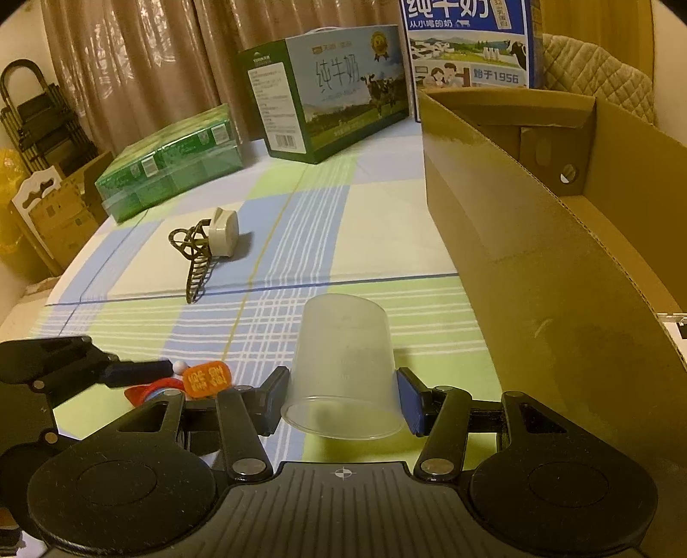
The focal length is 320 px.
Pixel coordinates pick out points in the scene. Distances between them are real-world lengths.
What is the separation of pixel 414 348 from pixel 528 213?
5.05 inches

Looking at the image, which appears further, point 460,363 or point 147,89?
point 147,89

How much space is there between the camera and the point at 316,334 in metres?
0.142

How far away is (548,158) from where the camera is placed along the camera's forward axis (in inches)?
10.44

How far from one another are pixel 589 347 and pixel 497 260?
0.083 metres

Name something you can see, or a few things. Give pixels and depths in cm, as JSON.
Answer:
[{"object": "translucent plastic cup", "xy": [343, 369], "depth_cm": 12.6}]

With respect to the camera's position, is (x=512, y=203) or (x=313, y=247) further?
(x=313, y=247)

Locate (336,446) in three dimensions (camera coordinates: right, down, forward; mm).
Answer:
(-4, 87, 173)

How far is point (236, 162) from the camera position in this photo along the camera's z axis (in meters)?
0.493

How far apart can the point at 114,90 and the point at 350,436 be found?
1.915 m

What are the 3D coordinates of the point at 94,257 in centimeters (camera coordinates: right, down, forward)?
(-41.3, -6.6, 41.5)

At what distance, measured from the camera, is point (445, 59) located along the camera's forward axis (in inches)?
15.82

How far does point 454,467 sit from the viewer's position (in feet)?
0.185

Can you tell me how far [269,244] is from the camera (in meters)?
0.329

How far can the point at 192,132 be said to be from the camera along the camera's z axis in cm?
43.6

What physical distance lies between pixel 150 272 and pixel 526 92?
45.5cm

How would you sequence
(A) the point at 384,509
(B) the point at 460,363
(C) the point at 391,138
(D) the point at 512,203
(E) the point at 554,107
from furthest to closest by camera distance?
1. (C) the point at 391,138
2. (E) the point at 554,107
3. (B) the point at 460,363
4. (D) the point at 512,203
5. (A) the point at 384,509

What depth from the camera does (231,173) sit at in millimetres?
505
